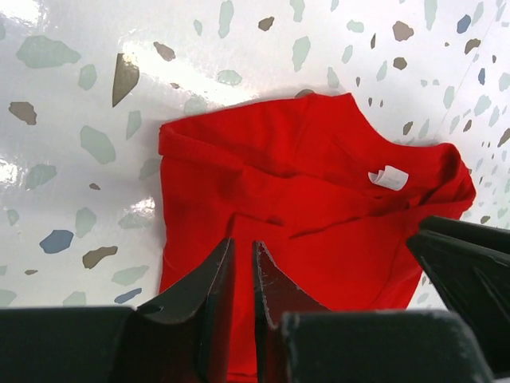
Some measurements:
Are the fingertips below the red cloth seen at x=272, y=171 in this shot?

Yes.

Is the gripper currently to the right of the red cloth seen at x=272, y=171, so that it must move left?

No.

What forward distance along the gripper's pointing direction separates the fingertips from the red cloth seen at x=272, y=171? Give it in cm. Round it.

6

